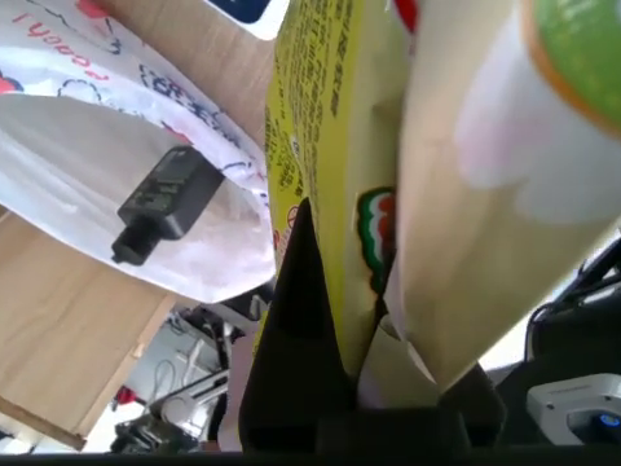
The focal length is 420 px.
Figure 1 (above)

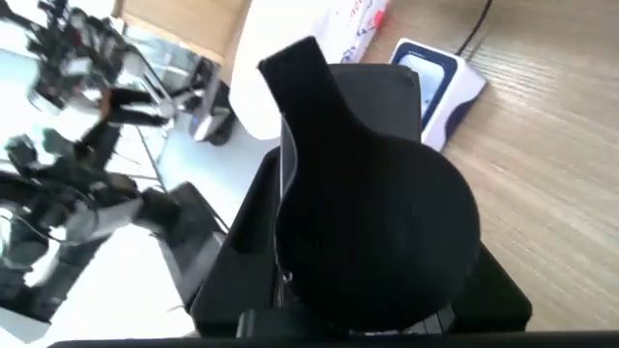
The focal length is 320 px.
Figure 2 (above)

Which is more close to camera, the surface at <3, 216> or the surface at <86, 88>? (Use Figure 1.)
the surface at <86, 88>

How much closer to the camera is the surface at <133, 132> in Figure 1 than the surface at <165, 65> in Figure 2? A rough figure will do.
217 cm

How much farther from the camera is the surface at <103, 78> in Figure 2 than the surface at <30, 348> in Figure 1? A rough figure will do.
83 cm

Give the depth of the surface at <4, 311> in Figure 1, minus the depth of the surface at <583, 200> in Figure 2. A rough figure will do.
33 cm

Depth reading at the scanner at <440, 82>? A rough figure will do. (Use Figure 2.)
34 cm

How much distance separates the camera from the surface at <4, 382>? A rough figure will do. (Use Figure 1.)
59 cm

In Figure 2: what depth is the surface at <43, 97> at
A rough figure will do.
134 cm

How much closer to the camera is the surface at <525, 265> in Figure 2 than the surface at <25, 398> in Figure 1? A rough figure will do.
29 cm

